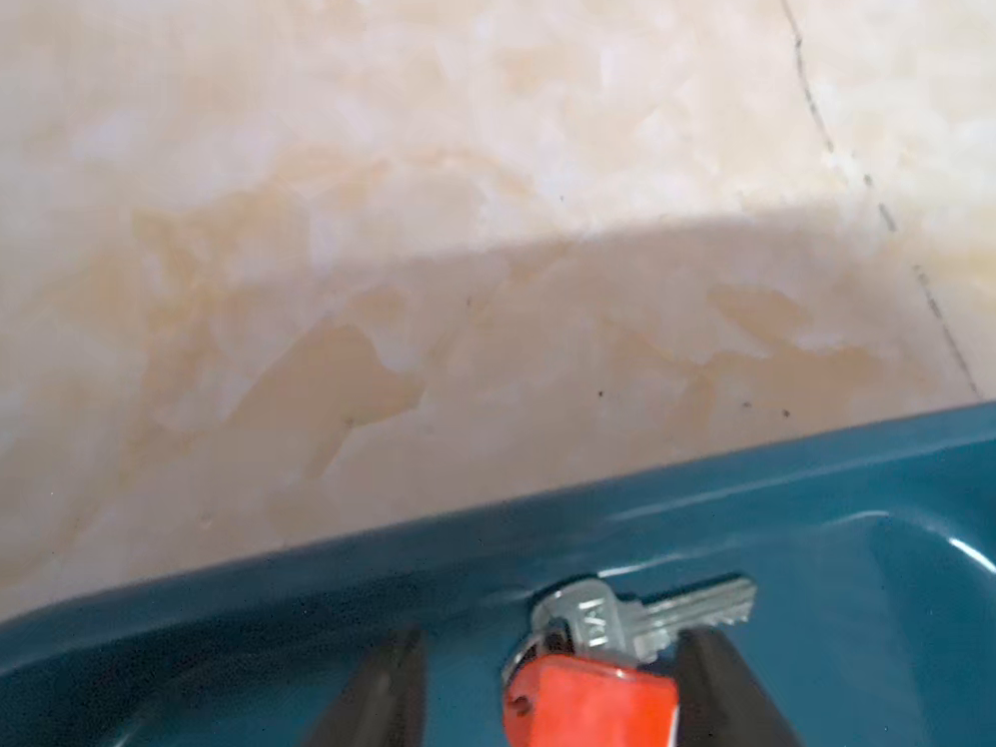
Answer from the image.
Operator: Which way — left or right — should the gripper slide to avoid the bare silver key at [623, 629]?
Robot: Left.
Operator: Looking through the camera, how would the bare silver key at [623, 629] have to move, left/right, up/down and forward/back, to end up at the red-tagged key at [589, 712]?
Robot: 0.8 cm left, then 1.1 cm down, then 1.1 cm back.
